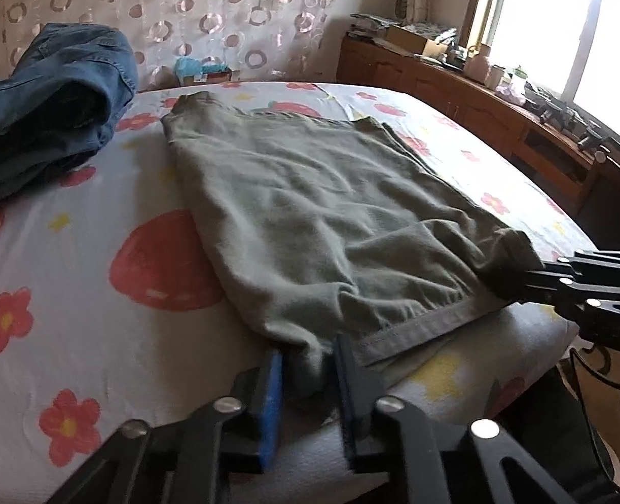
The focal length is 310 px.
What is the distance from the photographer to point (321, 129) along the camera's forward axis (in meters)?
0.29

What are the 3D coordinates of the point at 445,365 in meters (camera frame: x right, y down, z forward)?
(0.066, 0.055, 0.134)

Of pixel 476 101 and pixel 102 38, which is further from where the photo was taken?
pixel 476 101

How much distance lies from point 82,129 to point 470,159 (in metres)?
0.41

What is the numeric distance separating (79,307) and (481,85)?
5.947 ft

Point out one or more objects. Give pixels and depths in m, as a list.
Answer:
- olive pants [324,213]: 0.183 m
- flowered bed [60,284]: 0.131 m

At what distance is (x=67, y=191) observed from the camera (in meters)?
0.19

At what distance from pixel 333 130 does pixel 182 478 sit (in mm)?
300

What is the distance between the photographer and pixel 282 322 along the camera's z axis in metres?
0.13

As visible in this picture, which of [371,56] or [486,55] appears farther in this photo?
[371,56]

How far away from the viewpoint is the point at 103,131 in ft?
0.69

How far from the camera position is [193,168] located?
0.19m

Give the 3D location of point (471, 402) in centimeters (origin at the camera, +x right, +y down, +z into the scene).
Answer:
(7.7, 7.1, 12.1)

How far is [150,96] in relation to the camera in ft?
1.14

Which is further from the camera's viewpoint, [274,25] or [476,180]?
[274,25]

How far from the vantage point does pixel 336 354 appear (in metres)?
0.10

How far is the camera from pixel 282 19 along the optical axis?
1628 mm

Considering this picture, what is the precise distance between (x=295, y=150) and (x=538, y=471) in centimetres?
24.5
